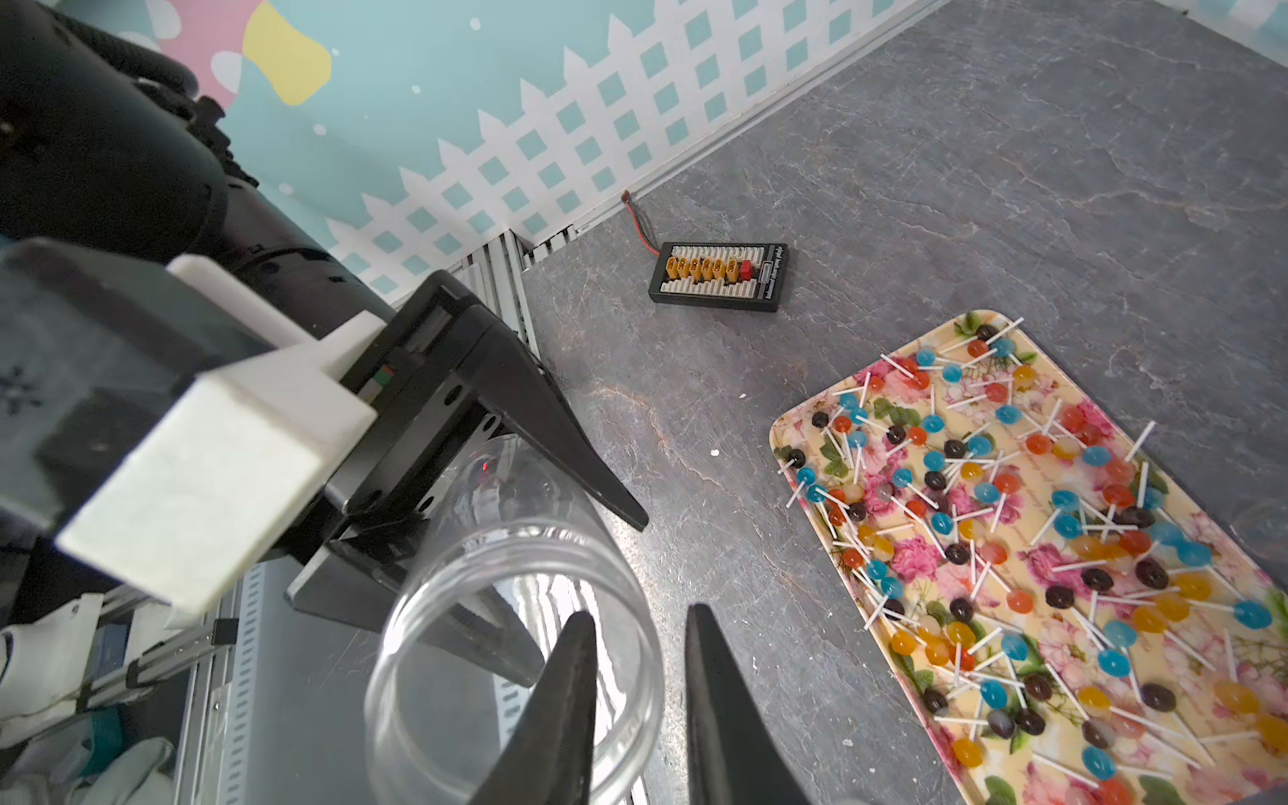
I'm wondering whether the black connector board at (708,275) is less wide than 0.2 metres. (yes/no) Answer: yes
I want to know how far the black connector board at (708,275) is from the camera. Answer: about 49.0 centimetres
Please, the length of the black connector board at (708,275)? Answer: about 14.2 centimetres
